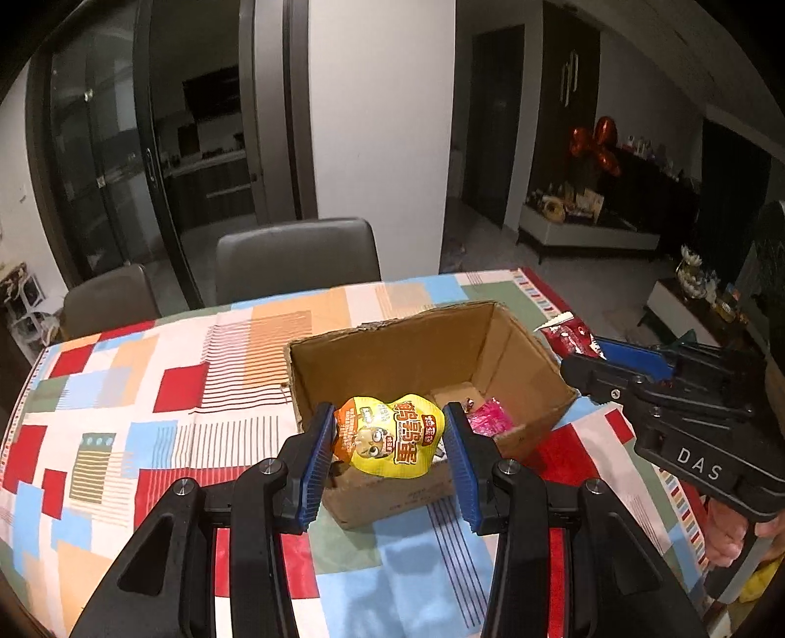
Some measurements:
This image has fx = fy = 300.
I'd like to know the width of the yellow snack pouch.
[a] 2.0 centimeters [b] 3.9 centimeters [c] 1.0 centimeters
[b]
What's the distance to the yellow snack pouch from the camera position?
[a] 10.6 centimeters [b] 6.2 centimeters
[a]
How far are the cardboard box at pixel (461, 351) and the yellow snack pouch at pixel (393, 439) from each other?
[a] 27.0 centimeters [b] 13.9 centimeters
[a]
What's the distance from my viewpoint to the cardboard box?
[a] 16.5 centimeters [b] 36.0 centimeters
[b]
